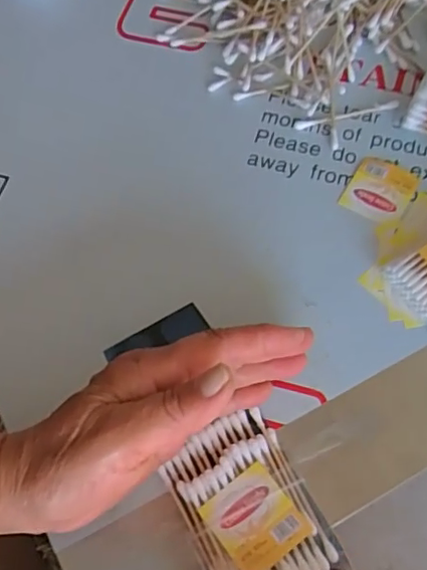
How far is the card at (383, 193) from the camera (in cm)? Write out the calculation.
Endpoints: (351, 176), (409, 205)
Physical span ~ 4.1 cm
Span in the image = sqrt((409 - 351)**2 + (205 - 176)**2) = 65 px
Focal length ~ 560 px
Distance = focal length * physical span / span in the image = 560 * 4.1 / 65 = 35.3 cm
